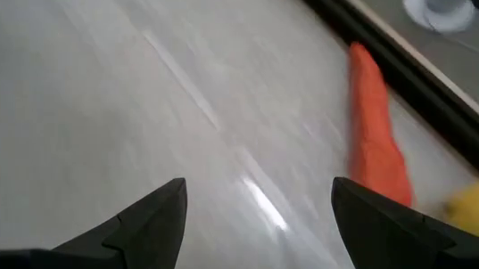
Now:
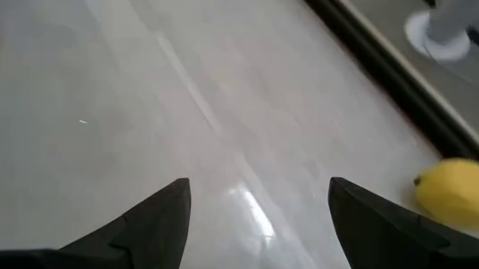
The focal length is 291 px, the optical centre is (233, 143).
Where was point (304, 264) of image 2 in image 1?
out of view
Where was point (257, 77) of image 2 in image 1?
[226, 83]
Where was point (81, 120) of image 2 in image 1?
[18, 165]
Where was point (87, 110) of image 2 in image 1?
[25, 151]
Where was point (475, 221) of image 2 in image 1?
out of view
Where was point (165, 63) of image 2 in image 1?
[114, 80]
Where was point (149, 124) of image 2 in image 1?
[100, 159]
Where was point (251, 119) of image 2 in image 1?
[224, 138]
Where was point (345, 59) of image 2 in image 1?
[332, 46]
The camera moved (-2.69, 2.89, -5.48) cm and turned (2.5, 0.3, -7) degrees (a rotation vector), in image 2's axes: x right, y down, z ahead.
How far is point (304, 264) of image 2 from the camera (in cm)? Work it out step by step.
Same point in image 1: out of view, so can't triangulate
Depth by eye ≈ 23.2 cm
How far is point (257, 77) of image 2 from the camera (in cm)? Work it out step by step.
Same point in image 1: (226, 83)
Lens distortion: small
With the camera's turn undone = (226, 83) rotated by (-2.5, -0.3, 7) degrees = (231, 96)
Shift in x = 231 − 257 = -26 px
Pixels from centre = 231 − 233 = -2 px
Depth = (focal length × move right − pixels from centre × move ahead) ÷ shift = (291 × (-2.69) − (-2) × (-5.48)) ÷ (-26) = (-782.79 − 10.96) ÷ (-26) = -793.75 ÷ (-26) = 30.5 cm
